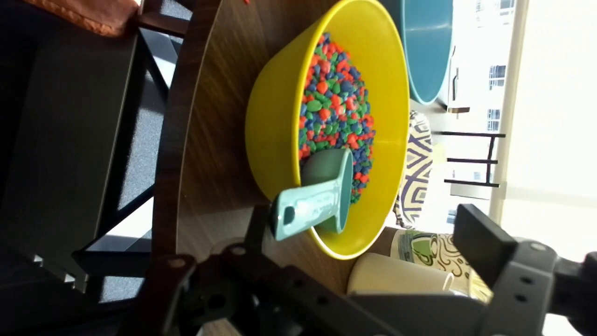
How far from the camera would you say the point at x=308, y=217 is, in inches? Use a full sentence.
The depth of the point at x=308, y=217 is 6.9 in.

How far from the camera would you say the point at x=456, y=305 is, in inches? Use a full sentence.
The depth of the point at x=456, y=305 is 3.6 in.

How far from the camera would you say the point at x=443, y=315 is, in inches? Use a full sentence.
The depth of the point at x=443, y=315 is 3.4 in.

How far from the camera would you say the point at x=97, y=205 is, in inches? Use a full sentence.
The depth of the point at x=97, y=205 is 23.6 in.

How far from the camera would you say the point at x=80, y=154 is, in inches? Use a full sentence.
The depth of the point at x=80, y=154 is 26.0 in.

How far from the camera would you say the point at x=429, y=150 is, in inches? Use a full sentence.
The depth of the point at x=429, y=150 is 19.3 in.

